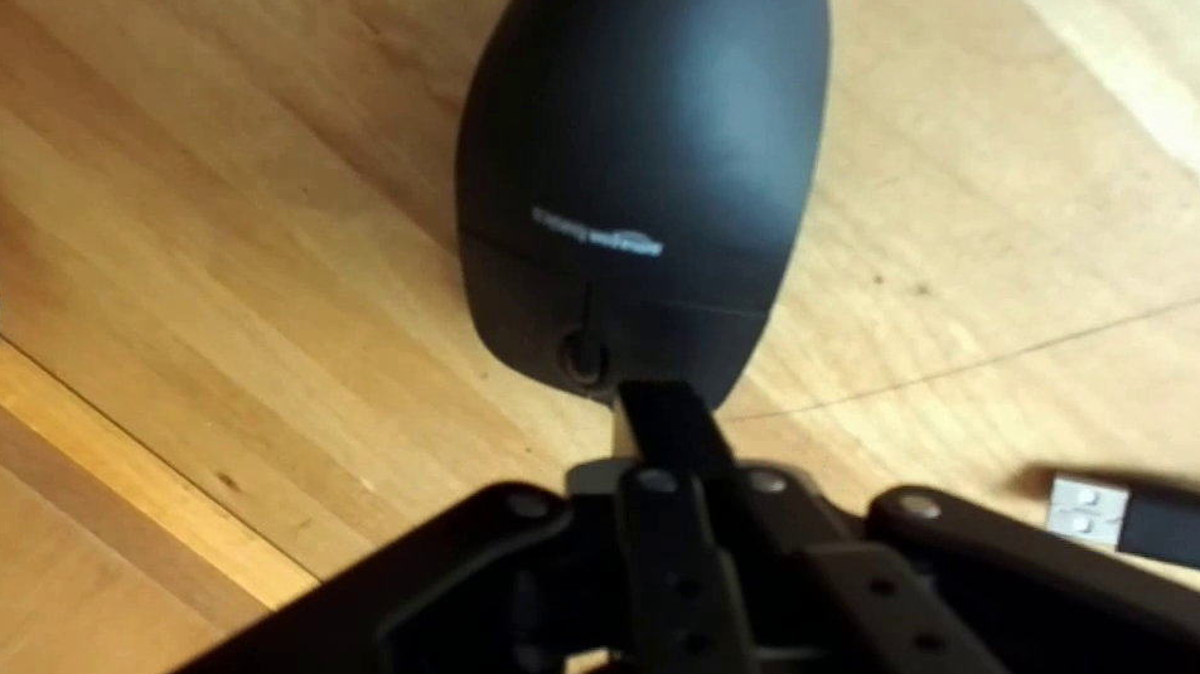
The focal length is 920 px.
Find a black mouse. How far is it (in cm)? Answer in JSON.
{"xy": [638, 140], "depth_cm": 14.1}
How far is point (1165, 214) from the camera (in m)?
0.14
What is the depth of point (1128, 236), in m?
0.15
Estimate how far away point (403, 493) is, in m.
0.28
